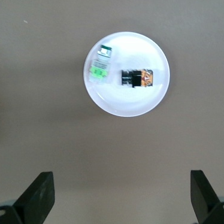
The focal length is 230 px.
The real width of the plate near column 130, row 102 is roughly 187 millimeters.
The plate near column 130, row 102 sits 530 millimeters from the camera.
